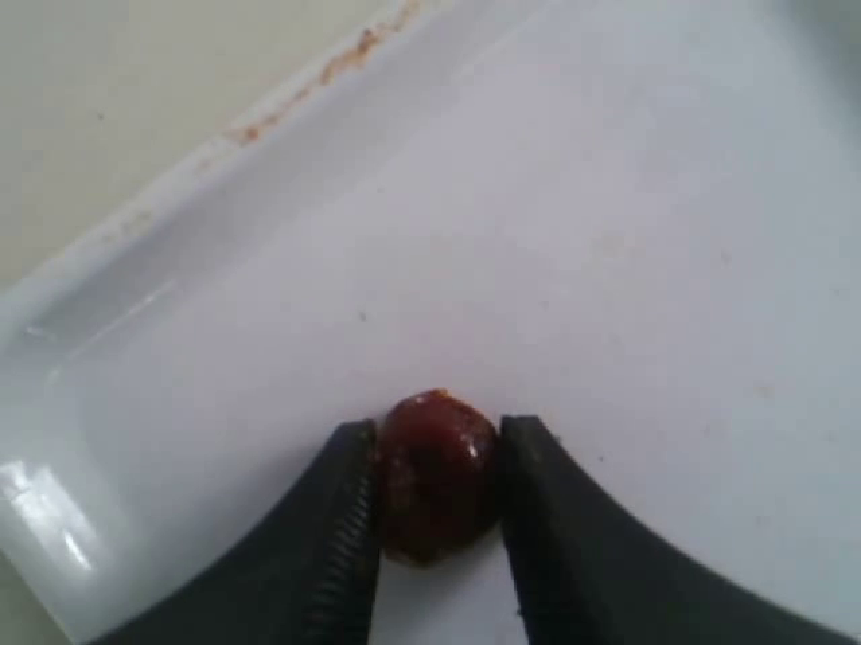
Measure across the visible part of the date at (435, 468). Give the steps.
Real size ≈ 2.9 cm
Opposite edges: (434, 390), (437, 561)
Apparent size = √((437 − 434)² + (561 − 390)²) = 171 px
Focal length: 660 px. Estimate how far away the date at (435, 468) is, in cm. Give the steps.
Distance from the camera = focal length × real size / apparent size = 660 × 2.9 / 171 = 11.2 cm
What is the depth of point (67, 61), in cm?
12.6
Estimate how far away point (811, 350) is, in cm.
12.3
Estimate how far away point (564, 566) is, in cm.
7.3
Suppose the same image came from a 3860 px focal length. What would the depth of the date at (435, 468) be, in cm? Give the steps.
Distance from the camera = focal length × real size / apparent size = 3860 × 2.9 / 171 = 65.5 cm
